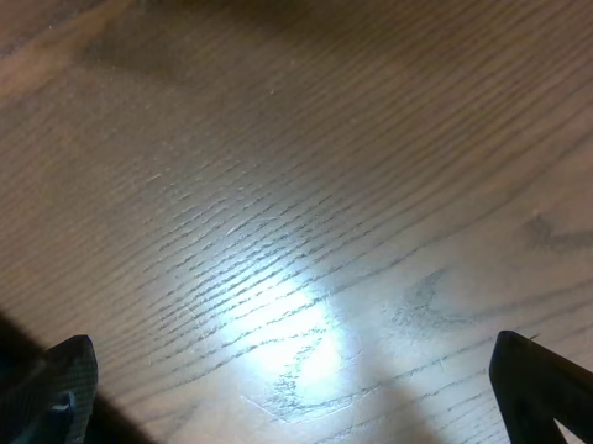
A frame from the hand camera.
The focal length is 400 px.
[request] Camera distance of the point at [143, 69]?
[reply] 17.5 centimeters
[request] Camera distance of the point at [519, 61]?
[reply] 18.4 centimeters
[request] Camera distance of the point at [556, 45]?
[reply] 18.3 centimeters
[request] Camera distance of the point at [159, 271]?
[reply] 20.5 centimeters
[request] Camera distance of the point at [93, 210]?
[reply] 19.3 centimeters
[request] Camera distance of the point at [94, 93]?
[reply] 17.7 centimeters
